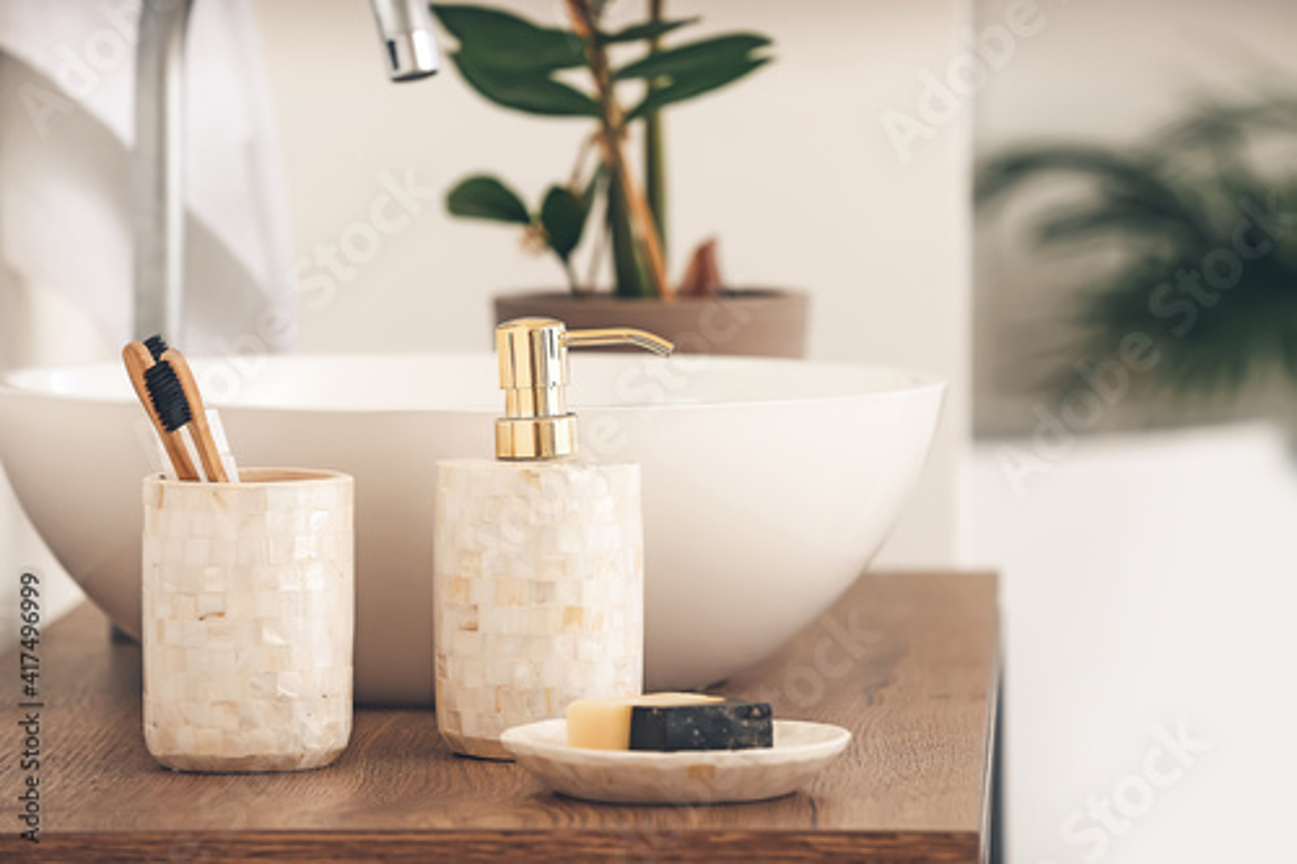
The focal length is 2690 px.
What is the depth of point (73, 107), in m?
1.551
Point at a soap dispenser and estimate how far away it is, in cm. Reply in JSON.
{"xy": [538, 553], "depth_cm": 107.1}
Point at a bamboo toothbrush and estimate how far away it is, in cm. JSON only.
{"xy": [159, 424], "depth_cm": 107.0}
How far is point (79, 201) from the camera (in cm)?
155.9
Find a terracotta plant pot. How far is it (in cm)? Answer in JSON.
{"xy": [683, 317], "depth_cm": 155.7}
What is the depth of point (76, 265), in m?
1.549
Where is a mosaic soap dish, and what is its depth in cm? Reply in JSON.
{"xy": [675, 766], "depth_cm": 100.1}
